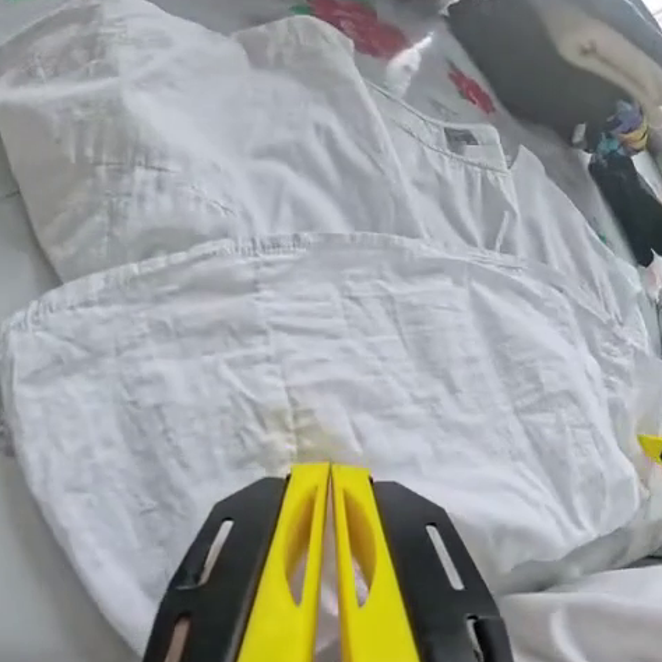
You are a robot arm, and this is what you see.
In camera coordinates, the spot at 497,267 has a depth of 297 mm.
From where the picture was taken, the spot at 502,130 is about 454 mm away.
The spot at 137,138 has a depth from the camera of 155 mm.
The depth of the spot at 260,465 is 167 mm.
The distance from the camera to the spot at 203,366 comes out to 167 mm.
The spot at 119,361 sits 151 mm from the camera.
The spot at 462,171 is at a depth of 353 mm.
